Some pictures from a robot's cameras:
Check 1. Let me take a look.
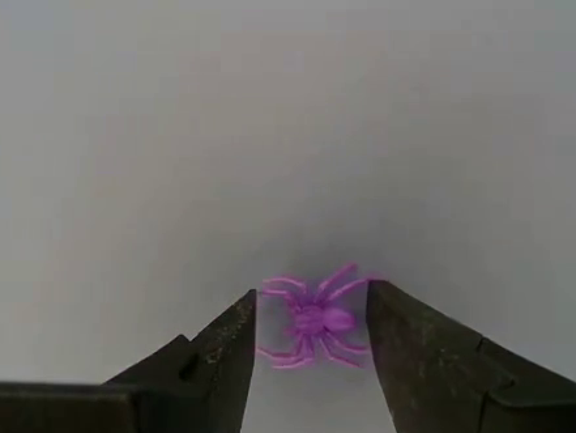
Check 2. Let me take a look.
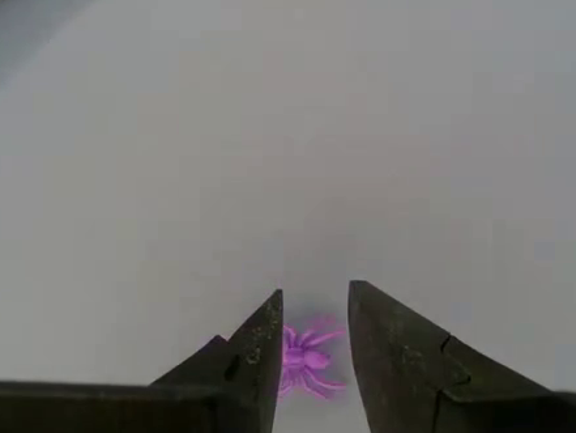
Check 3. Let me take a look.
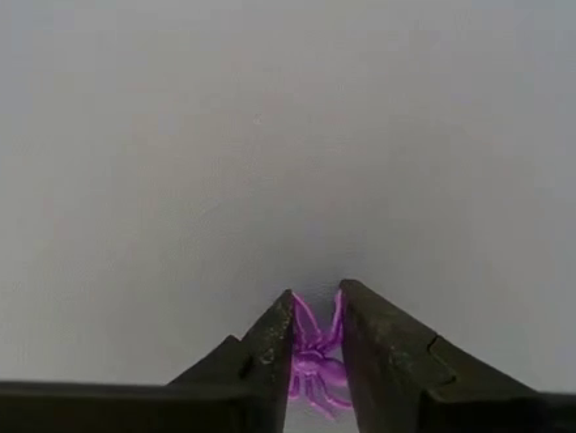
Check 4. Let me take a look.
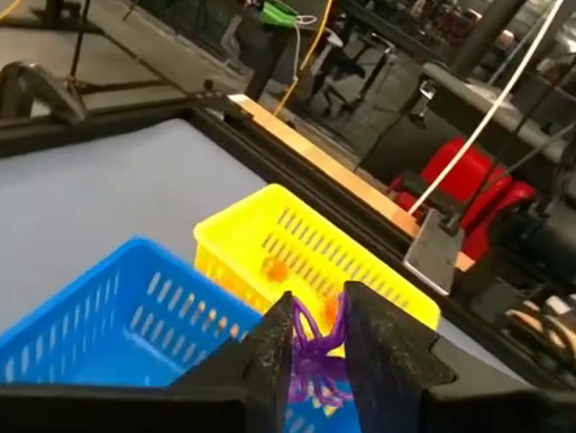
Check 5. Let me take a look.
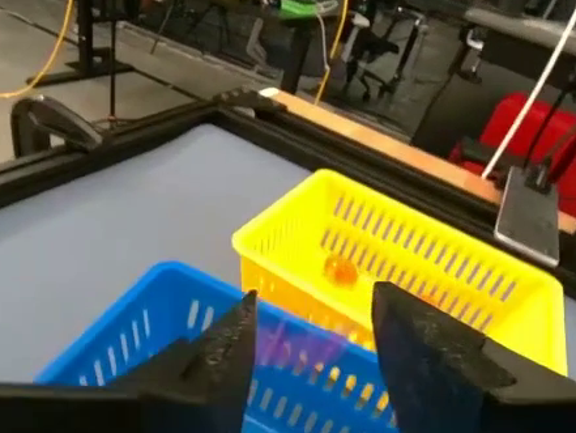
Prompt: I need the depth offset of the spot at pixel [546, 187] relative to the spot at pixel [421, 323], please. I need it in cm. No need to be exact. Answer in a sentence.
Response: The spot at pixel [546, 187] is 36 cm farther back.

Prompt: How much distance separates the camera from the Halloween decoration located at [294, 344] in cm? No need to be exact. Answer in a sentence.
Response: The depth is 17 cm.

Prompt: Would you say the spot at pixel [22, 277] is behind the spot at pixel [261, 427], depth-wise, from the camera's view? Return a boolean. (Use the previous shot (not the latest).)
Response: True

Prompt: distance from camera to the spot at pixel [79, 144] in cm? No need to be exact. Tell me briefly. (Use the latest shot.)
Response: Approximately 30 cm.

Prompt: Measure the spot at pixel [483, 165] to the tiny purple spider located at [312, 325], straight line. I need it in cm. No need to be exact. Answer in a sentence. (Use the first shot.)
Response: That's roughly 6 cm.

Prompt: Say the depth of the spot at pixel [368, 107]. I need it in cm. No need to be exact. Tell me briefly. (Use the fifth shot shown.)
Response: Around 338 cm.

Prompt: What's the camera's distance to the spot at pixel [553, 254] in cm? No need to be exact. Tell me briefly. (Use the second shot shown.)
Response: Somewhere near 14 cm.

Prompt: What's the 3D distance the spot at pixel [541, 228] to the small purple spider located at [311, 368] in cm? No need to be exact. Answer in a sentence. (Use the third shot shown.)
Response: I'd say 6 cm.

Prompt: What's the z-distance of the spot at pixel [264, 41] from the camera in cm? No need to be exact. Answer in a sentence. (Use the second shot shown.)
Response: It's roughly 15 cm from the lens.

